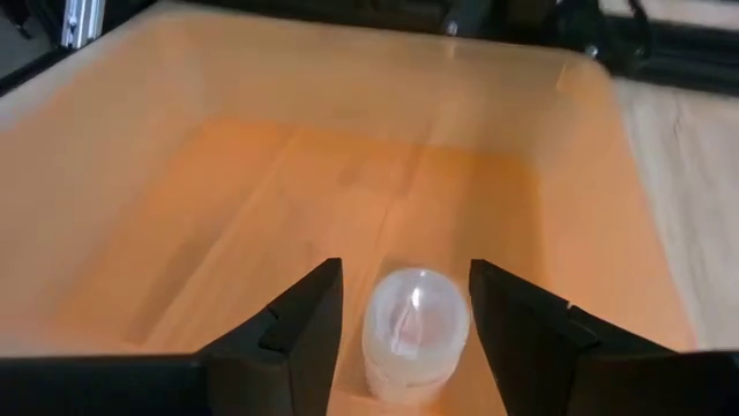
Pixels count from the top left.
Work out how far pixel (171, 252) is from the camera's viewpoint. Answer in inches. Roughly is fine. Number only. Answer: 7
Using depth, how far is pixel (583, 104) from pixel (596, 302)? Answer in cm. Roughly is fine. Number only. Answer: 10
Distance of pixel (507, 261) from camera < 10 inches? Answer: yes
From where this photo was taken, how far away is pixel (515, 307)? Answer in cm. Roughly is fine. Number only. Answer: 8
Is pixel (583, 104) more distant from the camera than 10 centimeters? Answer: yes
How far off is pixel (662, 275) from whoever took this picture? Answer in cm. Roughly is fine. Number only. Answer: 18
